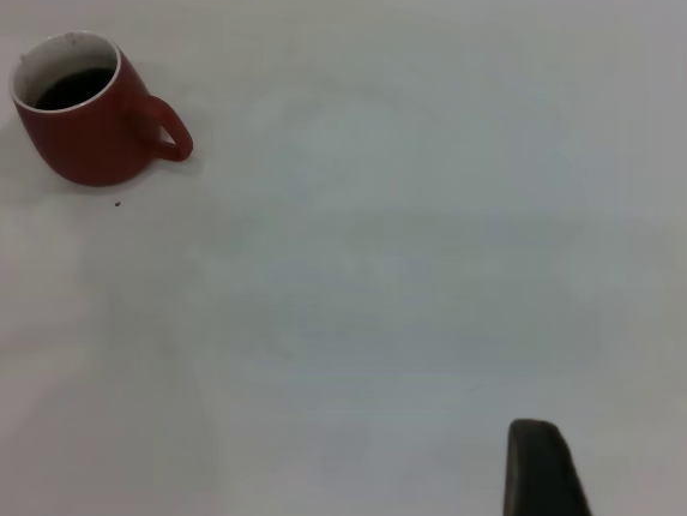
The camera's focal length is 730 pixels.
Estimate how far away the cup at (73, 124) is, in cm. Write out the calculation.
Physical span ≈ 9.3 cm
Opposite edges: (36, 147), (143, 83)
Apparent span = √((143 - 36)² + (147 - 83)²) = 125 px
Depth = focal length × physical span / apparent span = 730 × 9.3 / 125 = 54.3 cm
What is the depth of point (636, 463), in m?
0.47
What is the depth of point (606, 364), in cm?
50.2
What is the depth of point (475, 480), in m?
0.46
